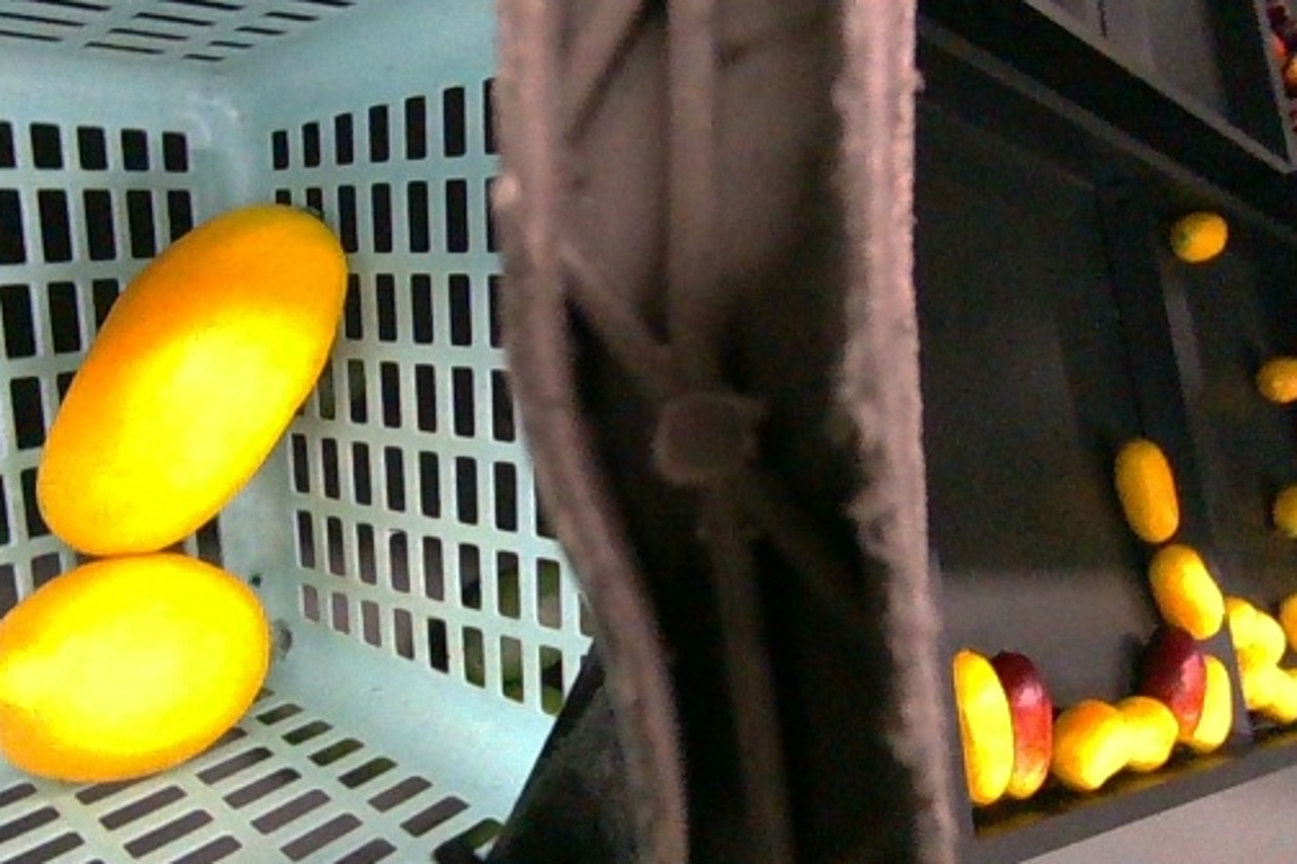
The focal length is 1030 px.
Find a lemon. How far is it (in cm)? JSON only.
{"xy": [119, 664], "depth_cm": 27.5}
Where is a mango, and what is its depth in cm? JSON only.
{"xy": [197, 382], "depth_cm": 27.1}
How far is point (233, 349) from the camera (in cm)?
27.5
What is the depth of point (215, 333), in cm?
27.2
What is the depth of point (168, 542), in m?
0.294
